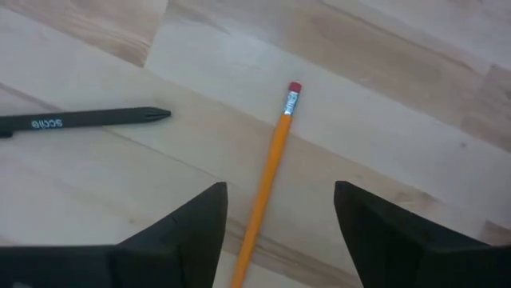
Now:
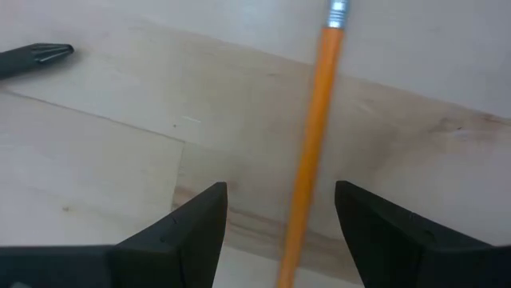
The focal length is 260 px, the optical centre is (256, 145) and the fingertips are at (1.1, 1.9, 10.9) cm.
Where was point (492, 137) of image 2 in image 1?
[429, 208]
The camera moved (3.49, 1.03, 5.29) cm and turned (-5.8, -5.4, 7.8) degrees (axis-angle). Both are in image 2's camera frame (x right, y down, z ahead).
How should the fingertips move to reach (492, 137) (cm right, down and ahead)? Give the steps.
Same point in image 1: (429, 208)
Lens distortion: small
Without the rotation = (429, 208) rotated by (5.8, 5.4, -7.8) degrees = (469, 157)
Parallax in x = 469 - 492 = -23 px
Pixels from centre = 469 - 256 = 213 px
Depth = (focal length * move right - pixels from centre * move ahead) / parallax = (260 * 3.49 - 213 * 5.29) / (-23) = (907.4 - 1126.77) / (-23) = -219.37 / (-23) = 9.5 cm
Right of the camera = (x - centre x) * depth / focal length = (492 - 256) * 9.5 / 260 = 8.6 cm
Down from the camera = (y - centre y) * depth / focal length = (137 - 145) * 9.5 / 260 = -0.3 cm
From the fingertips = (right, down, depth) - fingertips = (8.6, -0.3, 9.5) - (1.1, 1.9, 10.9) = (7.5, -2.2, -1.4) cm
Would the fingertips close on that exact spot? no
